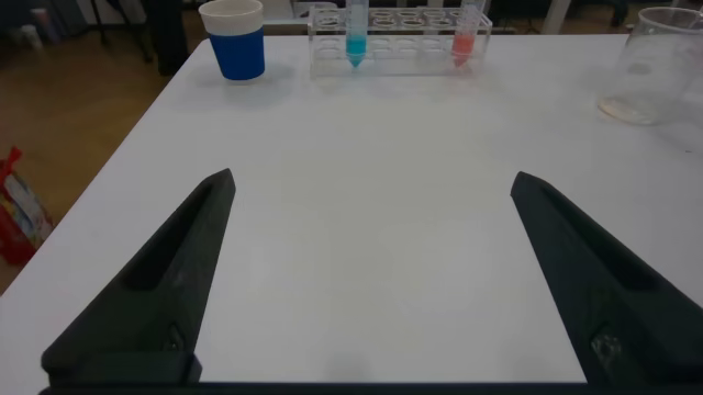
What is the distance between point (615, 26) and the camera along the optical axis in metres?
2.729

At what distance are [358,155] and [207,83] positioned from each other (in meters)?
0.257

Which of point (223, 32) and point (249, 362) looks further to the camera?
point (223, 32)

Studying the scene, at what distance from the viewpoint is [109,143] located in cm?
161.7

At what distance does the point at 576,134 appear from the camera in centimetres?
39.9

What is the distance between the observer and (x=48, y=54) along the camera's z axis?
2356mm

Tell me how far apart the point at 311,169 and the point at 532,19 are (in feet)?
11.025

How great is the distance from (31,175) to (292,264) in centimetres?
173.6

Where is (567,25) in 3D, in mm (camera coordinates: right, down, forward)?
(1740, -1339, 2756)

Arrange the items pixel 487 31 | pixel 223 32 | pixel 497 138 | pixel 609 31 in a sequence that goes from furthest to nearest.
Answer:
1. pixel 609 31
2. pixel 487 31
3. pixel 223 32
4. pixel 497 138

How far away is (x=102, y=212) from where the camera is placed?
0.309 metres

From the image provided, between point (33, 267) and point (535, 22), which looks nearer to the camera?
point (33, 267)

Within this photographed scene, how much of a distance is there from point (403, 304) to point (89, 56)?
2889 mm

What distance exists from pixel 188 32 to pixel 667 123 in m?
3.007

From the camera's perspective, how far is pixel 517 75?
508 mm

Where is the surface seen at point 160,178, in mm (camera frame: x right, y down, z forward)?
(-179, -17, 343)

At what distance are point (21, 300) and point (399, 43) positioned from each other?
55.5 centimetres

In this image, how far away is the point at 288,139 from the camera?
388 millimetres

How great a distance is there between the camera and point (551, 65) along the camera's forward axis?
0.533m

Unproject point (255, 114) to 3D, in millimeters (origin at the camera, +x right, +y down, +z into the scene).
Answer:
(-108, -98, 426)

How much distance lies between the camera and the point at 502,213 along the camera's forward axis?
30.9 centimetres

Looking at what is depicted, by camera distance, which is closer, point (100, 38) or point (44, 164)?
point (44, 164)

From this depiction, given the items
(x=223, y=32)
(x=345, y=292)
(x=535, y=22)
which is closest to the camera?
(x=345, y=292)
